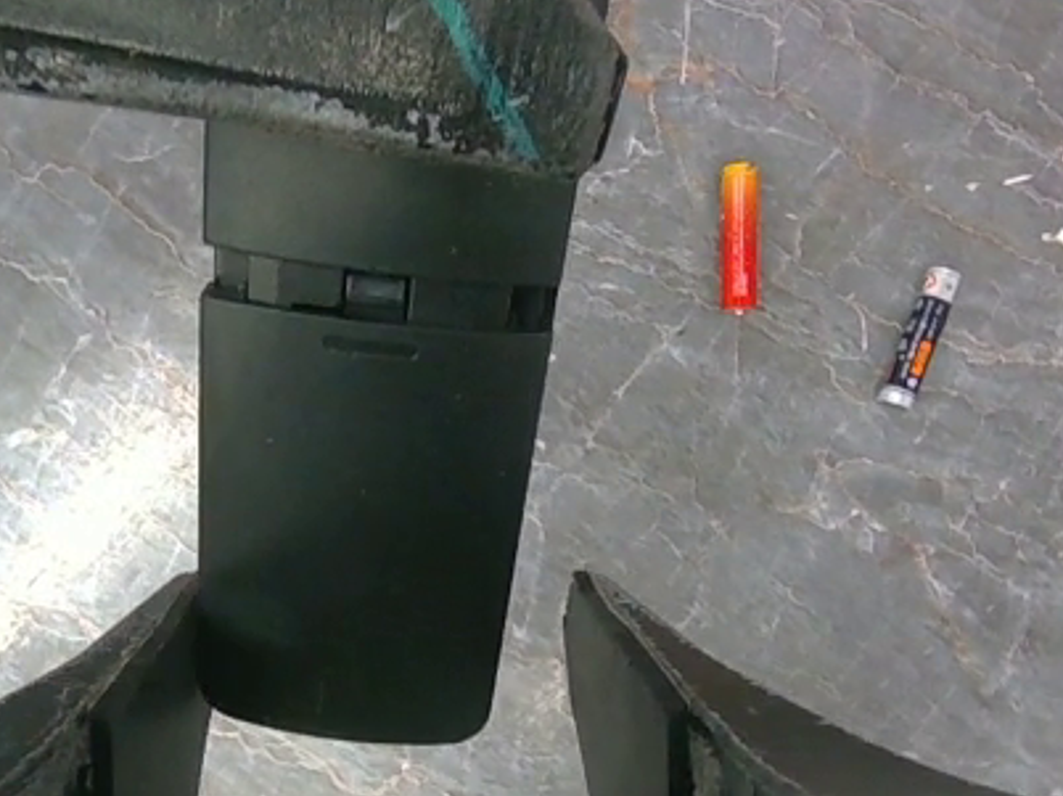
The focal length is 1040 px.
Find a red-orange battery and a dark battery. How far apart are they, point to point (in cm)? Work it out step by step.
Red-orange battery: at (739, 175), depth: about 30.0 cm
Dark battery: at (921, 334), depth: about 29.5 cm
Offset in the image plane: about 6.9 cm
Depth offset = 30.0 - 29.5 = 0.5 cm
Straight-line distance = sqrt(offset in the image plane^2 + depth offset^2) = sqrt(6.9^2 + 0.5^2) = 6.9 cm
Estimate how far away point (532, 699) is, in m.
0.309
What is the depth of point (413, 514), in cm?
11.9
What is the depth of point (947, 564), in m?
0.302
